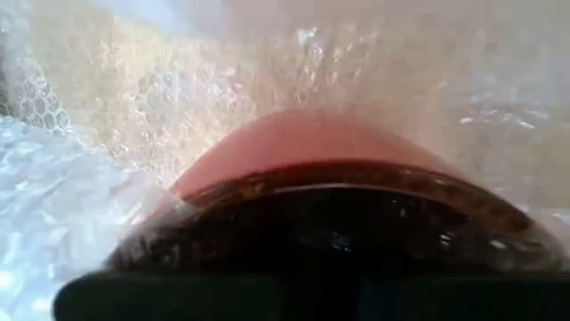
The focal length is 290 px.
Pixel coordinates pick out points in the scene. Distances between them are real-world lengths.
Distance from the spot at (134, 65) to the spot at (158, 161)?
roughly 4.9 cm
Give an estimate of the distance between the spot at (439, 103) and the spot at (187, 61).
roughly 11.2 cm
Compare the depth of the spot at (525, 127) and the spot at (57, 44). Which is farther?
the spot at (57, 44)
Which is at less depth: the spot at (442, 36) or the spot at (134, 65)?
the spot at (442, 36)
depth from camera for the spot at (439, 103)
roughly 11.8 cm
In three-dimensional space, how far apart are the spot at (57, 44) and the spot at (442, 36)?
roughly 18.5 cm
